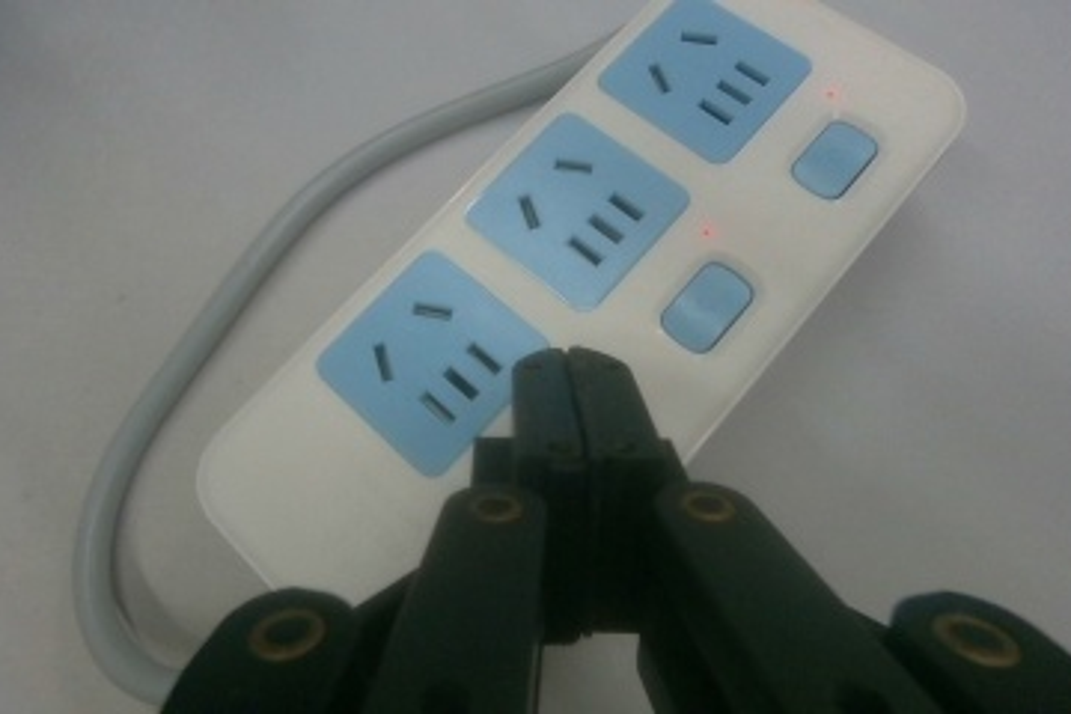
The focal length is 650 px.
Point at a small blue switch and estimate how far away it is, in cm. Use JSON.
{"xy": [840, 156], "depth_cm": 13.0}
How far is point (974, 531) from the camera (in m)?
0.135
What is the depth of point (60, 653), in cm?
14.2
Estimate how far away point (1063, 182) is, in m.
0.156
